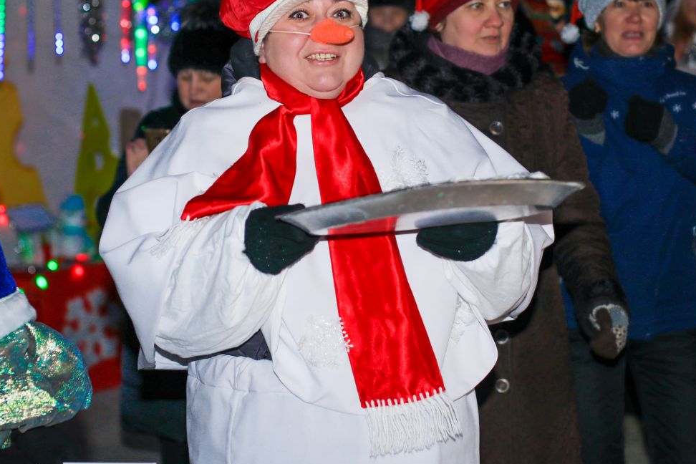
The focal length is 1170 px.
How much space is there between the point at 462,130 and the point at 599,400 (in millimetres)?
1158

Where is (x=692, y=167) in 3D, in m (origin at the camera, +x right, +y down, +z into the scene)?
(1.03, -0.19, 3.49)

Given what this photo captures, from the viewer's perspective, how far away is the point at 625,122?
3449 millimetres

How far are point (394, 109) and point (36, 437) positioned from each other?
3.48ft

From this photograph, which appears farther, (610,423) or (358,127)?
(610,423)

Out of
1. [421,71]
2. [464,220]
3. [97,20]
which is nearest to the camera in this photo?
[464,220]

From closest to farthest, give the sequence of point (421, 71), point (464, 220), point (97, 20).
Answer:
1. point (464, 220)
2. point (421, 71)
3. point (97, 20)

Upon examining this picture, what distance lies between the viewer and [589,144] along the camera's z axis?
358 cm

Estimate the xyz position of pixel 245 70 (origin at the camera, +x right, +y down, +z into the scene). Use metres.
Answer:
(-0.26, -0.42, 2.99)

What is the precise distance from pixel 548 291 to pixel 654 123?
61cm

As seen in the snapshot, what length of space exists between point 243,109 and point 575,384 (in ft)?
4.71

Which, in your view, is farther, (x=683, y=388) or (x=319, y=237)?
(x=683, y=388)

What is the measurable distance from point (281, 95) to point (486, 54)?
100 centimetres

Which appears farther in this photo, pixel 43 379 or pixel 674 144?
pixel 674 144

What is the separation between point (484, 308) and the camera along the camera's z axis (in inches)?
99.8

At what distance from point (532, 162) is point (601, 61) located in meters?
0.60

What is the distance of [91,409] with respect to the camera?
6423mm

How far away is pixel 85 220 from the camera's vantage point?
7259mm

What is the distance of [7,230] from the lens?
23.1 feet

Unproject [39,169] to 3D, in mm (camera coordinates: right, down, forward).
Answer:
(-2131, -434, 8035)

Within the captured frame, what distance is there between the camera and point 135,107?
798cm

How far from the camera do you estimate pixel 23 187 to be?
802 centimetres

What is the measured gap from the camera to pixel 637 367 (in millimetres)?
3488
